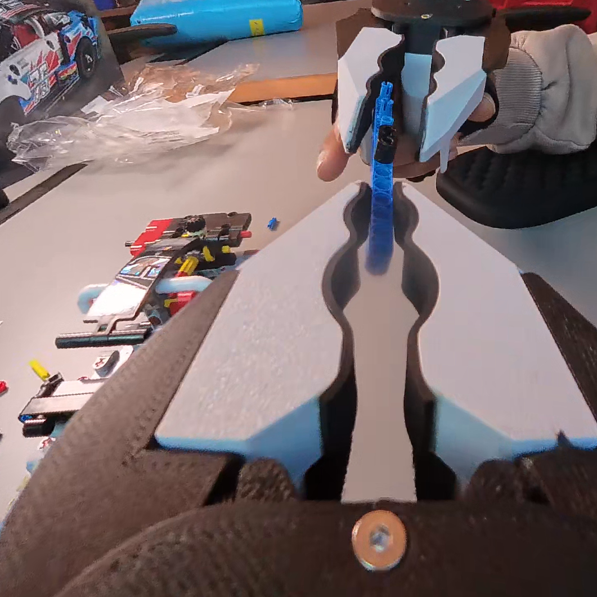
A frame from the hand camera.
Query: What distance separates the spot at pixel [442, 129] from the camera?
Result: 17.5 cm
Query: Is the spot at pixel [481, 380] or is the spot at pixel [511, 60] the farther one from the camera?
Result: The spot at pixel [511, 60]
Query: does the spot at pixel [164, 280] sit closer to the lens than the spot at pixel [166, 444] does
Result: No
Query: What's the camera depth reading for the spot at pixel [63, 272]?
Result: 42.0 cm
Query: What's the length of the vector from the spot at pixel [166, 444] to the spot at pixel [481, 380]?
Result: 4.7 cm
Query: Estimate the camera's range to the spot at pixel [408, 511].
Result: 5.6 cm
